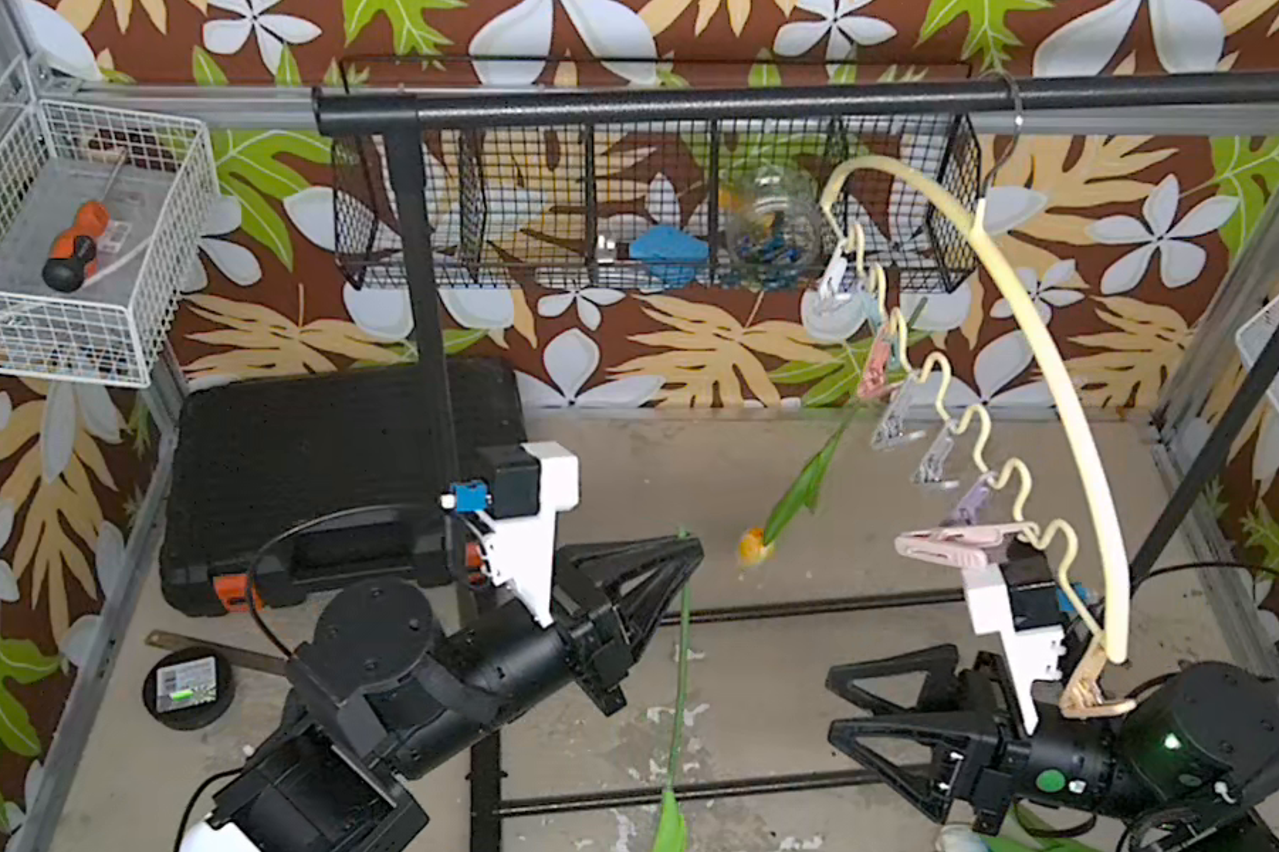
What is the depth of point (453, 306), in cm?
116.0
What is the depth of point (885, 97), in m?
0.52
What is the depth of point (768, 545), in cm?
91.1
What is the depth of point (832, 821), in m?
0.92
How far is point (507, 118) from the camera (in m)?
0.51
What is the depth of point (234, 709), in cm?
99.2
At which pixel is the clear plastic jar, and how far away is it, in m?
(775, 233), 0.989 m
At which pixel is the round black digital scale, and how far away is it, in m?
(200, 689), 0.976 m
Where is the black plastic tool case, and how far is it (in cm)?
(242, 521), 102.7 cm
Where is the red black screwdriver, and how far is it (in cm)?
(73, 257), 81.3 cm
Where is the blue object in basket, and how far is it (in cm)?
(666, 252), 96.5 cm
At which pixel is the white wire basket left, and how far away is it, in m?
(60, 240), 0.815 m
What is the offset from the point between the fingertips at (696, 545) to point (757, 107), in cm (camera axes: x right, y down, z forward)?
2.4, -21.9, -8.9
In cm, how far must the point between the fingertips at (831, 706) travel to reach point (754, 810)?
34.3
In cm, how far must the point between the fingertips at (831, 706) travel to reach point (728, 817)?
34.5
